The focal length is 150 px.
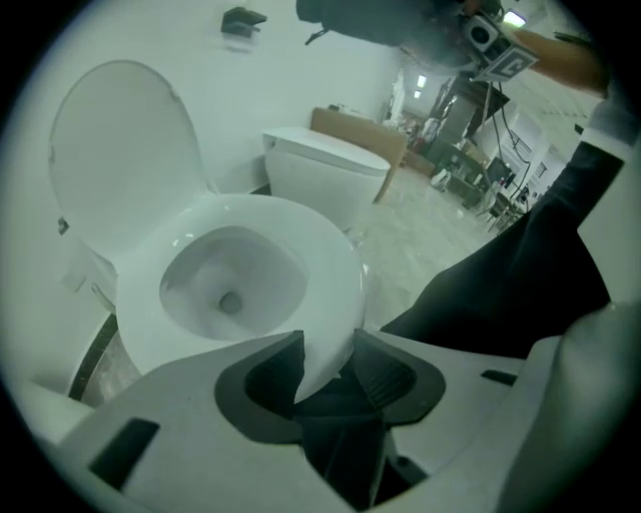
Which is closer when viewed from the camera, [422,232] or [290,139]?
[290,139]

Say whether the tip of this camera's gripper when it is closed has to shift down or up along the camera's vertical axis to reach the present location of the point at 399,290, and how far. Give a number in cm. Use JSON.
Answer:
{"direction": "down", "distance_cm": 13.7}

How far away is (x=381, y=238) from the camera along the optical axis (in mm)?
1048

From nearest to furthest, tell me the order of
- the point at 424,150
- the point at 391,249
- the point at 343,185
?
the point at 343,185
the point at 391,249
the point at 424,150

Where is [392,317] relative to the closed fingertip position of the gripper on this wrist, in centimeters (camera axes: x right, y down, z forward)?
(32.1, 25.0, 58.7)

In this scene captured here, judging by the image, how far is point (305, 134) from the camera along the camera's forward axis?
0.73 m

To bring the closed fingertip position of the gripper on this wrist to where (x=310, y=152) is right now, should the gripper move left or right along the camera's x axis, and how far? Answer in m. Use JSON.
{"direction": "left", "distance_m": 0.080}

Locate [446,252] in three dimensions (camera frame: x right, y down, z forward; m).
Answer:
(1.055, -0.033, 1.135)

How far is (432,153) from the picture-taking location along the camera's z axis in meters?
2.56

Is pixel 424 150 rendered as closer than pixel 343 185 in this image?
No

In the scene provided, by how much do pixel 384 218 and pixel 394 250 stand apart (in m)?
0.36

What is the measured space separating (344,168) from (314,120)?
0.91m

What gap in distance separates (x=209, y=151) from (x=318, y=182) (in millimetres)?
573

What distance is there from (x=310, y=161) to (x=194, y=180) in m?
0.51

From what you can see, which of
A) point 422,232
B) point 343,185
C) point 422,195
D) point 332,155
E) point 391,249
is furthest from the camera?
point 422,195

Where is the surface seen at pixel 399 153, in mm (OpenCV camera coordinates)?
(568, -810, 987)

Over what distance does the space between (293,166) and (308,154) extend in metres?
0.11

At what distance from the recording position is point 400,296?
784 mm

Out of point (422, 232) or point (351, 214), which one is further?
point (422, 232)

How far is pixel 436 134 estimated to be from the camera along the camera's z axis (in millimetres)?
2334

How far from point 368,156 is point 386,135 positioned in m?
0.51

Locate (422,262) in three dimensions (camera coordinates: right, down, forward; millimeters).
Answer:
(691, 38, 991)

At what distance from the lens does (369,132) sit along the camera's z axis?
97.1 centimetres

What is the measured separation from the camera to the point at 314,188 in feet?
2.49

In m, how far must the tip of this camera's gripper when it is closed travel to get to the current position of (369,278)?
0.75

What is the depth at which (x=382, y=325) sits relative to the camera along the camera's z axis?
0.66m

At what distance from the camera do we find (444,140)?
225.2 cm
